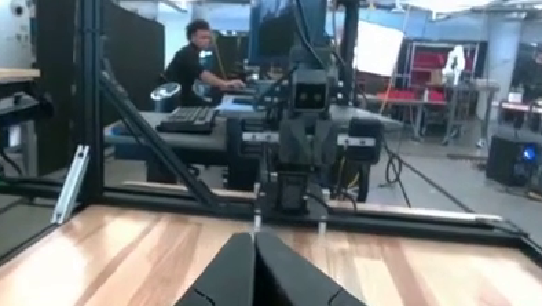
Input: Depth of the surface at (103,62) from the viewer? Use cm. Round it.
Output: I'd say 74 cm.
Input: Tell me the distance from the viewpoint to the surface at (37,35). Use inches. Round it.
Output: It's about 130 in away.
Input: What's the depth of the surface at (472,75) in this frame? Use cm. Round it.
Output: The depth is 541 cm.
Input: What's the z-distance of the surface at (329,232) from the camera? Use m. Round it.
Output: Maybe 0.75 m.
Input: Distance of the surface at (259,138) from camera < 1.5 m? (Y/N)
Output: Y
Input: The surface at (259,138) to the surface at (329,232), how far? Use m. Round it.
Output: 0.23 m or so.
